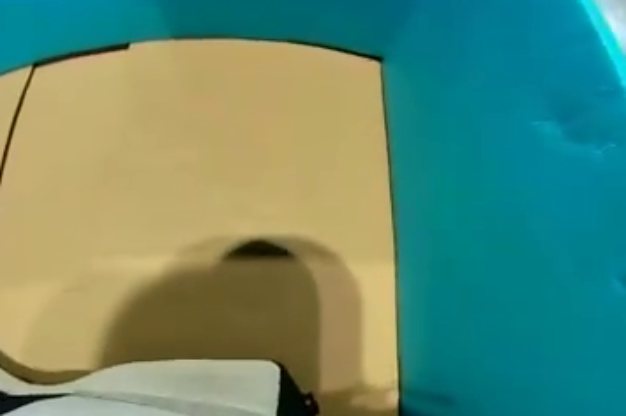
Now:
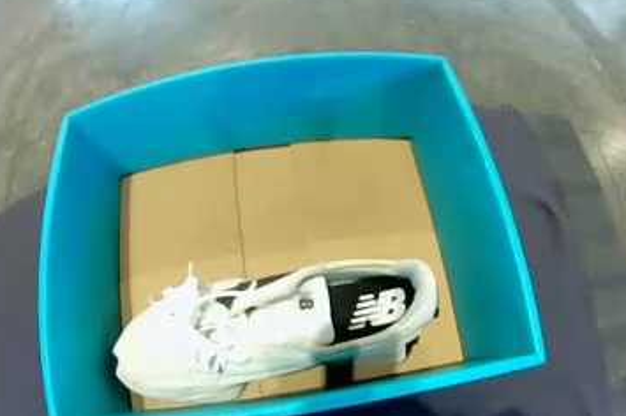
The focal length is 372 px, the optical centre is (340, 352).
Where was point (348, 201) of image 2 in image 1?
[209, 171]
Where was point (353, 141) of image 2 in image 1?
[262, 48]
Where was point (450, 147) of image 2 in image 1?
[496, 73]
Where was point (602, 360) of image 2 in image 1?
out of view
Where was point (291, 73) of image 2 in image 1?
out of view
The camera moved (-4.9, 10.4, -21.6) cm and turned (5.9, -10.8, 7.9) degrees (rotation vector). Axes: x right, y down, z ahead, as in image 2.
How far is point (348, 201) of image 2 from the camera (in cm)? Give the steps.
Same point in image 1: (209, 171)
Lens distortion: too large to triangulate
Depth ≈ 38.2 cm
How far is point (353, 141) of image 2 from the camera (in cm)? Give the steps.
Same point in image 1: (262, 48)
Lens distortion: too large to triangulate
Depth ≈ 38.8 cm
